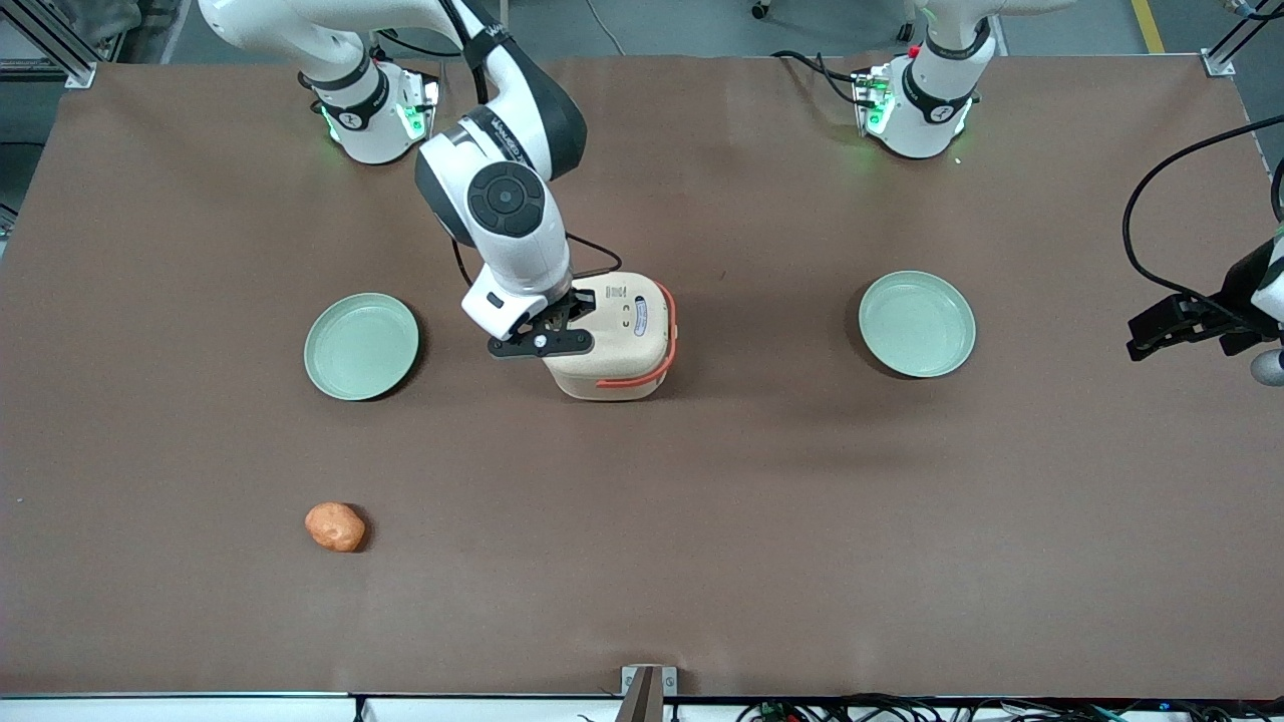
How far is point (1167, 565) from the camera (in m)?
1.01
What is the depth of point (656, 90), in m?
1.33
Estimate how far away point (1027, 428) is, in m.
1.09
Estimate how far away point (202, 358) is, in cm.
116.7
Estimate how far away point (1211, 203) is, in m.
1.23
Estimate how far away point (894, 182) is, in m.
1.26
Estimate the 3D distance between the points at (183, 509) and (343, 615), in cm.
32.8
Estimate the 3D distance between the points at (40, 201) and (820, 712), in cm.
166.4
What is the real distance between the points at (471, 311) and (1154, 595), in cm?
107.2
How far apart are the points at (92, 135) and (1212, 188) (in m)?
2.19
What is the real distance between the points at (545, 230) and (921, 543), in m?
0.78
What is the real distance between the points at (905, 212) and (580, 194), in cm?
61.3
